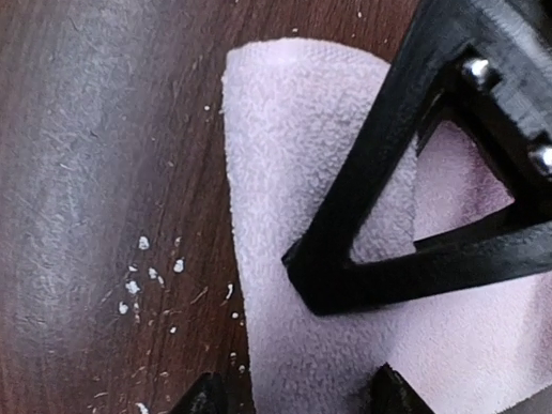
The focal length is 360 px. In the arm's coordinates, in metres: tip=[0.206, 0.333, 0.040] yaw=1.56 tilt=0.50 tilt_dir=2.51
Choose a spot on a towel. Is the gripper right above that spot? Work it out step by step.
Towel: pixel (477, 349)
Where the gripper would land: (300, 391)
Error right in the picture ~ 0.079 m
Error up in the picture ~ -0.009 m (measured in the arm's xy plane; from this camera angle, the point appears above the landing spot)
Picture right, in the arm's axes = (cos(yaw), sin(yaw)) = (cos(1.56), sin(1.56)) = (0.011, 1.000)
Picture up, in the arm's axes = (-sin(yaw), cos(yaw)) = (-1.000, 0.011)
Move = error right * picture right + error up * picture up = 0.079 * (0.011, 1.000) + (-0.009) * (-1.000, 0.011) = (0.010, 0.079) m
Target = tip + move = (0.206, 0.333) + (0.010, 0.079) = (0.216, 0.412) m
Length of the move = sqrt(0.010**2 + 0.079**2) = 0.080 m
Lined up (within 0.02 m)? 0.080 >= 0.02, so no
